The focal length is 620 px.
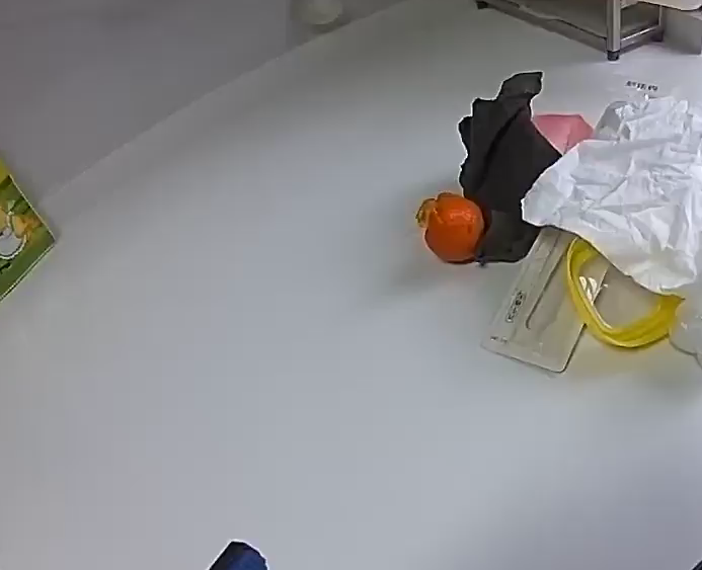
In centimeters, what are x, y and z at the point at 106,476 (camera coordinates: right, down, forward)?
(-16.6, 11.5, 37.3)

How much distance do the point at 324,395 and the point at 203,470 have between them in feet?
0.285

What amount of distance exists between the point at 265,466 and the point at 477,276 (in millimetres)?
177

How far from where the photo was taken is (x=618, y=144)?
35.7 centimetres

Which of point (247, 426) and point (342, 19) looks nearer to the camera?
point (247, 426)

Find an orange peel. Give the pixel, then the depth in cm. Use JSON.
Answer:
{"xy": [454, 224], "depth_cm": 38.0}

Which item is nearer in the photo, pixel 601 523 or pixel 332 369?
pixel 601 523

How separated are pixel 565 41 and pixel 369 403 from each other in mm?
458

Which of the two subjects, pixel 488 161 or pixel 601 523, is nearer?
pixel 601 523

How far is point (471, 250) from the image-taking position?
1.274 ft

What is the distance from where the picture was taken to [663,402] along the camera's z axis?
29.8 cm

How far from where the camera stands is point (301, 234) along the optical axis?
472mm

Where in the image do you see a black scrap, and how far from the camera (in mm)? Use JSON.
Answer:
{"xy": [502, 151], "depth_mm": 396}

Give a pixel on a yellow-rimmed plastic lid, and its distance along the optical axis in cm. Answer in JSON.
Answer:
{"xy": [616, 310], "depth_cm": 34.7}

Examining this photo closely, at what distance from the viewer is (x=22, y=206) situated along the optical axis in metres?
0.555

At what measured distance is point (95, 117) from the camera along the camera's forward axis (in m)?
0.574

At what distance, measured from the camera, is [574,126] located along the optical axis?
45.4 centimetres

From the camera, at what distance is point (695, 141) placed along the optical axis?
336 mm

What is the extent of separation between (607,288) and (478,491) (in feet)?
0.505

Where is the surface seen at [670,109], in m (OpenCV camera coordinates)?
(0.201, -0.122, 0.359)
